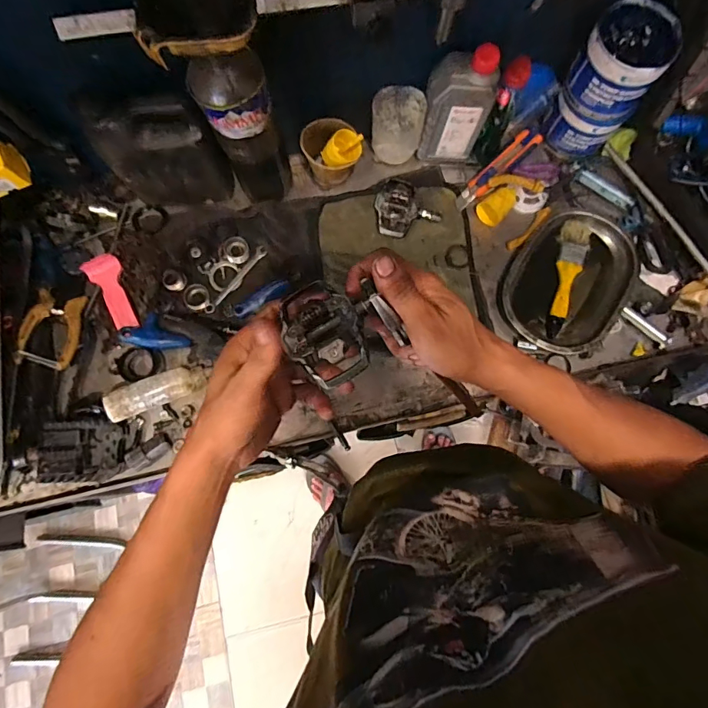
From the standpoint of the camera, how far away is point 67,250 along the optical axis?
61.0 cm

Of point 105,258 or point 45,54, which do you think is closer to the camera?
point 45,54

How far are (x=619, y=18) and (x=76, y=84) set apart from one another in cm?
63.0

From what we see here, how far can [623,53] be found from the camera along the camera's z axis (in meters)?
0.53

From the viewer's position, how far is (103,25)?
1.277 ft

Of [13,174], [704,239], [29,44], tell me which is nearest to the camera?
[29,44]

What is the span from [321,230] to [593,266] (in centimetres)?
39.6

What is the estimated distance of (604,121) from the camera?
22.44 inches

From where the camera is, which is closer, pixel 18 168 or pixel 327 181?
pixel 18 168

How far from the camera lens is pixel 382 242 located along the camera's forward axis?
2.054 ft

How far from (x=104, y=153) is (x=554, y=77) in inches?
23.09

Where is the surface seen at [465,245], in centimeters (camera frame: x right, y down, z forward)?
(16.3, -16.3, 62.7)

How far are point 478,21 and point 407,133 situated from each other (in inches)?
6.75

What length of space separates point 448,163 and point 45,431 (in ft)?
2.10

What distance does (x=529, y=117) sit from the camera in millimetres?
626

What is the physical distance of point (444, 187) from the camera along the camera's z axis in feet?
2.08

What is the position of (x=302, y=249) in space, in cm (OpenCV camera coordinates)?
(-7.4, -15.9, 64.0)

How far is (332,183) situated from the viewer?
2.182 ft

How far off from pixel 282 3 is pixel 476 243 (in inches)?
14.81

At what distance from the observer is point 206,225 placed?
62.2cm

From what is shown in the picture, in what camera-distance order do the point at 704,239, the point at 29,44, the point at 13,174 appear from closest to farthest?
the point at 29,44 < the point at 13,174 < the point at 704,239

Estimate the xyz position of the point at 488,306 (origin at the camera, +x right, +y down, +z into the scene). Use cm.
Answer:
(19.6, -7.5, 63.1)
